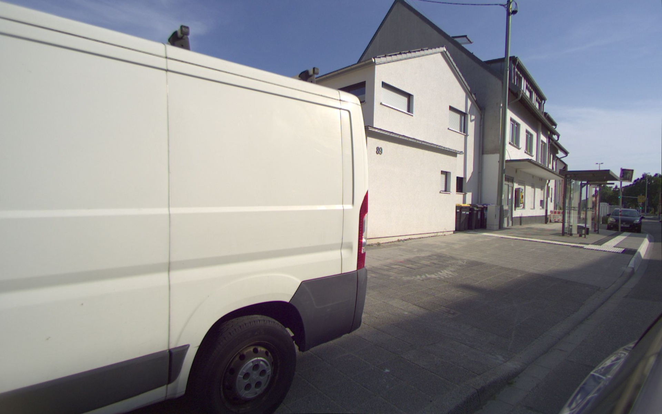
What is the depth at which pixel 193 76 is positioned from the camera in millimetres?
1830

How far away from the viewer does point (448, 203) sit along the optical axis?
42.3ft

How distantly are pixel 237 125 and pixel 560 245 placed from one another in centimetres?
1124

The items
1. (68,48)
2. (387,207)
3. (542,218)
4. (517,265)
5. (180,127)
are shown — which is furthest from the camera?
(542,218)

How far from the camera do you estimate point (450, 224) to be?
13.1 meters

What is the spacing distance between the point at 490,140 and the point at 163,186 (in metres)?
17.3

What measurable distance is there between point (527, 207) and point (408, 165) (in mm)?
13400

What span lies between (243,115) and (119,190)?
29.7 inches

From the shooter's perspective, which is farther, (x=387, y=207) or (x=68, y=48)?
(x=387, y=207)

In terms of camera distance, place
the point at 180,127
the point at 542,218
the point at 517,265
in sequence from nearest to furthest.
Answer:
the point at 180,127 → the point at 517,265 → the point at 542,218

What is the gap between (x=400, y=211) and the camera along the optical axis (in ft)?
35.0

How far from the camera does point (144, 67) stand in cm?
167

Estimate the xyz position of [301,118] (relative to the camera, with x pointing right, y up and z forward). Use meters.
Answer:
(-0.17, 0.55, 2.31)

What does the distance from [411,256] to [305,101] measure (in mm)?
6329

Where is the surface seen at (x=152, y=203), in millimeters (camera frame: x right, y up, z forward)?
(-863, -3, 1698)

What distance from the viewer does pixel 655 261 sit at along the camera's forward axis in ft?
30.1

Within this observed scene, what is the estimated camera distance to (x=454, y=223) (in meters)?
13.3

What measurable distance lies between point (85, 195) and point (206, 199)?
536mm

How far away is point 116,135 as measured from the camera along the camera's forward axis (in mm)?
1585

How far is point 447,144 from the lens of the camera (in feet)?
46.7

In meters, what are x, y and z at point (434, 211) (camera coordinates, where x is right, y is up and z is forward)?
(3.84, -0.29, 12.18)

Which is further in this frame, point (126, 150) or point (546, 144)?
point (546, 144)

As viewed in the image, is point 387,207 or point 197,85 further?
point 387,207
